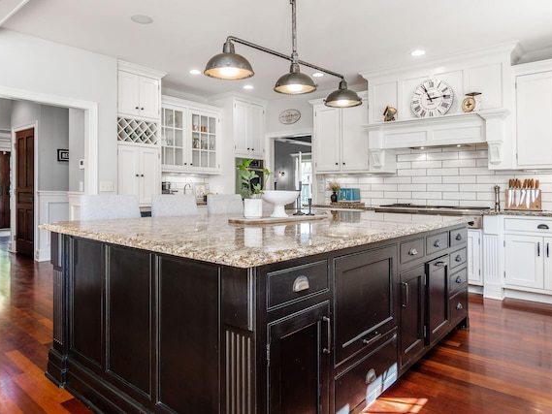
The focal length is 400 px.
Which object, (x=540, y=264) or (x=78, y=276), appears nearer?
(x=78, y=276)

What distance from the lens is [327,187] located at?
19.8 feet

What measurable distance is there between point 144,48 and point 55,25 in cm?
87

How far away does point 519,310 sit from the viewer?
361cm

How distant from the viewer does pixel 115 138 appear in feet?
15.1

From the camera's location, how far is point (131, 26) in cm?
372

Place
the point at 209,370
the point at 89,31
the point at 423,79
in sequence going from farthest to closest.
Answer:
the point at 423,79 → the point at 89,31 → the point at 209,370

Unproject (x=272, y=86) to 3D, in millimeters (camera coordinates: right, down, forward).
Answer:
(-58, -1734, 5828)

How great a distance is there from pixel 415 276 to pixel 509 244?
2246 mm

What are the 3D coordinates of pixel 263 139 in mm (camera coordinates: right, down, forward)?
(-211, -1127, 6709)

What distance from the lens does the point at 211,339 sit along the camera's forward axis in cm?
141

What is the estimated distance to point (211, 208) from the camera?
136 inches

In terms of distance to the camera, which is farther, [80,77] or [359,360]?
[80,77]

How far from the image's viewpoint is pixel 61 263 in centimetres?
222

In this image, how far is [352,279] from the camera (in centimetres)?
175

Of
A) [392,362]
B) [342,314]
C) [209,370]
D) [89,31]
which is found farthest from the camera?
[89,31]

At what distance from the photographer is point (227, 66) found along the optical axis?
2.43 m

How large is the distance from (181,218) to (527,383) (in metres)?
2.25

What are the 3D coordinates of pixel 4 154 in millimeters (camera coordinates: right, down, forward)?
(-6442, -1241, 9500)

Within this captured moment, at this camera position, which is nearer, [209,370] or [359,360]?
[209,370]

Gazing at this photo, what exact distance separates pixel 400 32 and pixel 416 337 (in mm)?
2836

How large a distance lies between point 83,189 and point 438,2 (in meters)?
4.06

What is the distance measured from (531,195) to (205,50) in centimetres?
376
